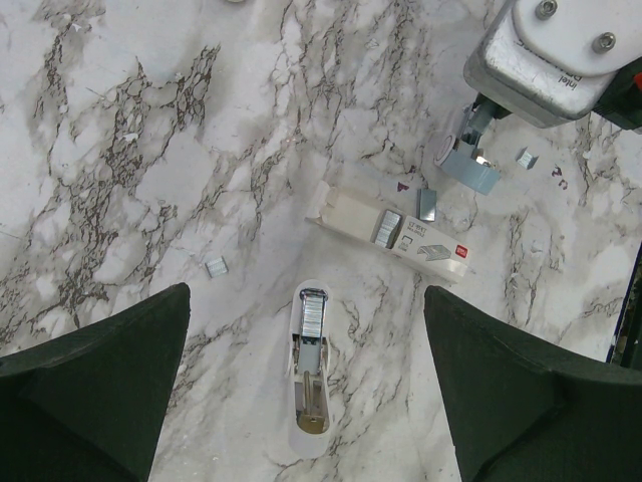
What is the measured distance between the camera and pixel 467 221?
0.306m

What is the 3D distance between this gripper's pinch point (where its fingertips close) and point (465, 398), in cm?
6.6

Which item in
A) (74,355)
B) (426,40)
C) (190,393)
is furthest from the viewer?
(426,40)

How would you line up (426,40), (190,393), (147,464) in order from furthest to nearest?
1. (426,40)
2. (190,393)
3. (147,464)

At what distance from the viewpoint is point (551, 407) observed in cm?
6.7

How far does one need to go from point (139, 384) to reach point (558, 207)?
33.0cm

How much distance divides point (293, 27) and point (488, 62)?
0.217 metres

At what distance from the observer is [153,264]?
0.264 m

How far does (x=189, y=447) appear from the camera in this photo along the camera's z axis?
0.256m

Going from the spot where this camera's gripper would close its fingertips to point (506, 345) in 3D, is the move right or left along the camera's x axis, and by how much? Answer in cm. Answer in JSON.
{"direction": "right", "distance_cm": 4.8}

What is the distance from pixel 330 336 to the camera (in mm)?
279

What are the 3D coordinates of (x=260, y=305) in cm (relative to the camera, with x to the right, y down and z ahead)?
(-4.4, 4.2, 27.3)

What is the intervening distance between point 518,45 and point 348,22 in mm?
219

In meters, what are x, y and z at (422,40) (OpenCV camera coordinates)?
(0.080, -0.166, 0.316)

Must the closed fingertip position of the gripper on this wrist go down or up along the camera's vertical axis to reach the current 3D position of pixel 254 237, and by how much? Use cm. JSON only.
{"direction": "up", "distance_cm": 2.5}

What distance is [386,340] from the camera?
0.285m

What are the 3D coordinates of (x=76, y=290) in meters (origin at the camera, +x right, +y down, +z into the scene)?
(-0.162, 0.029, 0.255)

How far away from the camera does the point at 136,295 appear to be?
0.261 metres

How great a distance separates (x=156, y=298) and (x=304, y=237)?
0.531 feet

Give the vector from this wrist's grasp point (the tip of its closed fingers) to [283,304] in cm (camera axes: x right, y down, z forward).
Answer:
(-2.2, 2.2, 12.7)

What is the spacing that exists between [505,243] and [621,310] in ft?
0.383

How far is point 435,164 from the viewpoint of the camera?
302mm

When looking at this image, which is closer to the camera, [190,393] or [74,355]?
[74,355]

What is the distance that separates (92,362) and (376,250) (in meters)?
0.224

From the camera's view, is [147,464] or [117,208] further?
[117,208]

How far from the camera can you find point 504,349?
0.086 meters

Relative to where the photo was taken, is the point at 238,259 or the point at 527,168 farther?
the point at 527,168
